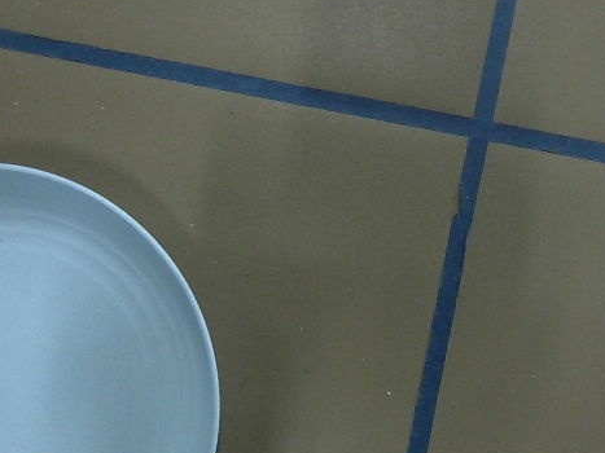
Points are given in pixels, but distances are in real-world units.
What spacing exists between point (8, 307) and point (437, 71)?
250 millimetres

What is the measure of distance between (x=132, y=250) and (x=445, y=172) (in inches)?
6.39

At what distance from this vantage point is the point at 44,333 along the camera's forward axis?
303mm

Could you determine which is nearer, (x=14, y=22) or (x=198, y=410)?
(x=198, y=410)

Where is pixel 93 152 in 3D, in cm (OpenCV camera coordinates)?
(-10.8, -3.9, 31.2)

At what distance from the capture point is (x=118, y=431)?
30.1 centimetres

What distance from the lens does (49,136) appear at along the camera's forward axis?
1.025 ft

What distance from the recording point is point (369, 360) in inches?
12.02

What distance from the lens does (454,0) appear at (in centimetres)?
31.3

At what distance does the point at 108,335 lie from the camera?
0.994 ft

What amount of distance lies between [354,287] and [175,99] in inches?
5.30

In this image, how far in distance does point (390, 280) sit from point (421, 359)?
0.142ft

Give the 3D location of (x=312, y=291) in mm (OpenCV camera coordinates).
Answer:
(5, 34, 307)

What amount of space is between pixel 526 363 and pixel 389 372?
70 mm

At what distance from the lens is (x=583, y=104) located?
0.310m

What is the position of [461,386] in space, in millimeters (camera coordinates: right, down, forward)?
(81, 82, 304)

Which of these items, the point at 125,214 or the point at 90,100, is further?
the point at 90,100

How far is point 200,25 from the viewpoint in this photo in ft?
1.031

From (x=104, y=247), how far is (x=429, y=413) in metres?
0.185

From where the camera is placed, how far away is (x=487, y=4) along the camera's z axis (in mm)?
313

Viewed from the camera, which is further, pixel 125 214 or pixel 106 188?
pixel 106 188
